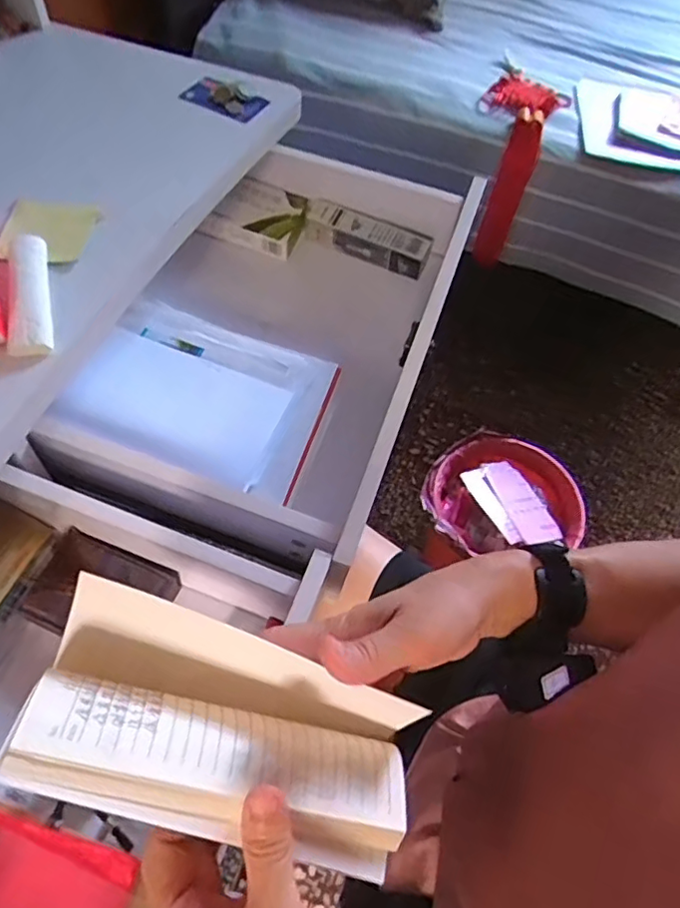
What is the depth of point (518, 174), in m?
1.144
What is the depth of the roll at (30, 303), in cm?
47.2
